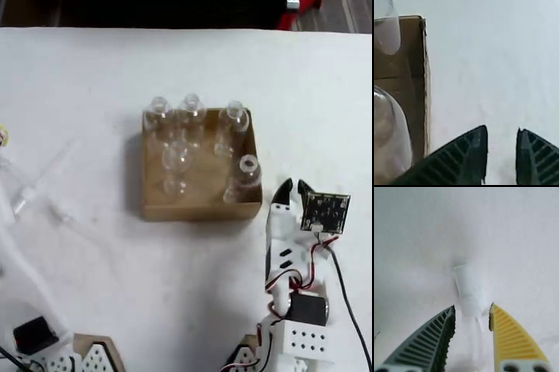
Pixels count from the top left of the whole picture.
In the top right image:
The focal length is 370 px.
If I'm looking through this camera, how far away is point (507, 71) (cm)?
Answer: About 30.5 cm.
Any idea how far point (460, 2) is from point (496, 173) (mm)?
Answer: My estimate is 197 mm.
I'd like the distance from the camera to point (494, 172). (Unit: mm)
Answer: About 242 mm from the camera.
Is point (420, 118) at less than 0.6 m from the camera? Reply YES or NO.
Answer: YES
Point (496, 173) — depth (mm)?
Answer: That's 241 mm.
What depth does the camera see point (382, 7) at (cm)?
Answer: I'd say 21.3 cm.
